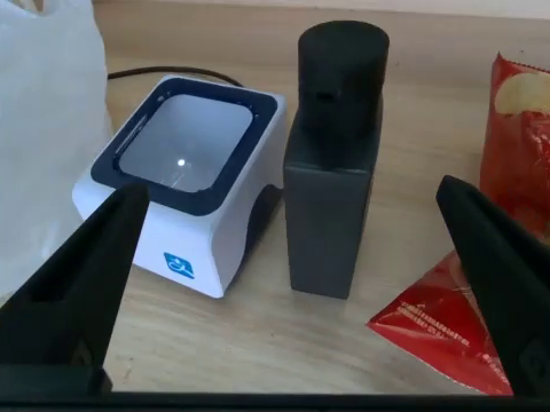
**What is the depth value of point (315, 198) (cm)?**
16.4 centimetres

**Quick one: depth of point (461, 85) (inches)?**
15.1 inches

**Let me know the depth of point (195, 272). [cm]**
22.4 centimetres

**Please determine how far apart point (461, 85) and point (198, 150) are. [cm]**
29.3 centimetres

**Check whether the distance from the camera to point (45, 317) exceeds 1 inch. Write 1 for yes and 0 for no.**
1

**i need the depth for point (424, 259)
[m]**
0.259 metres

